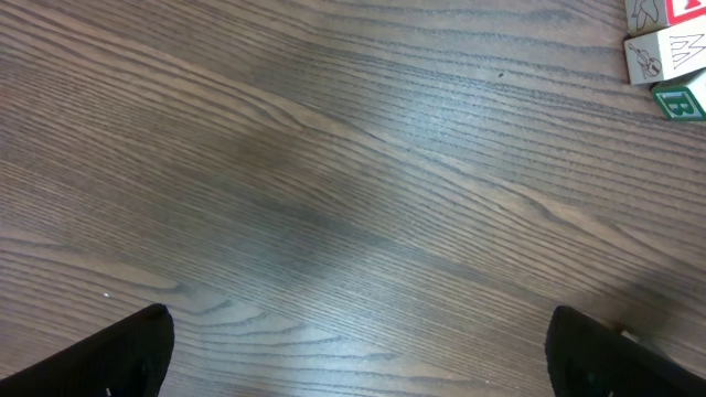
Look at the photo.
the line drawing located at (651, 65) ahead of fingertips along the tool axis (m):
0.171
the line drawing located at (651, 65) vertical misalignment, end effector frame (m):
up: 0.049
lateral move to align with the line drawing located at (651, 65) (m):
right: 0.190
